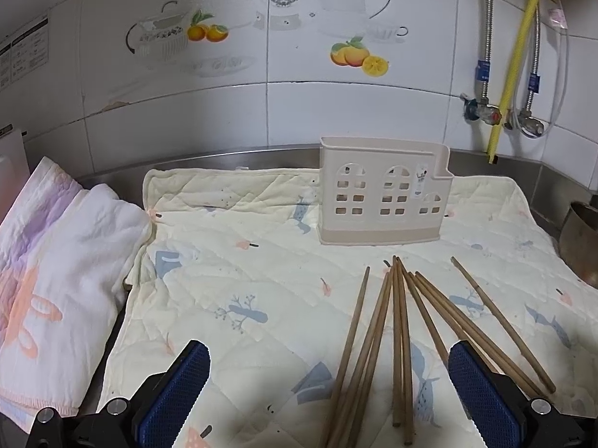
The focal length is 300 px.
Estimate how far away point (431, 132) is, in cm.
50.4
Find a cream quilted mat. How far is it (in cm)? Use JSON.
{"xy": [249, 286], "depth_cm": 34.4}
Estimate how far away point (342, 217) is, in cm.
40.4
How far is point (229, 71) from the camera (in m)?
0.371
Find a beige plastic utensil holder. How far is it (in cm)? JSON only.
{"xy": [381, 197], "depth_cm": 38.9}
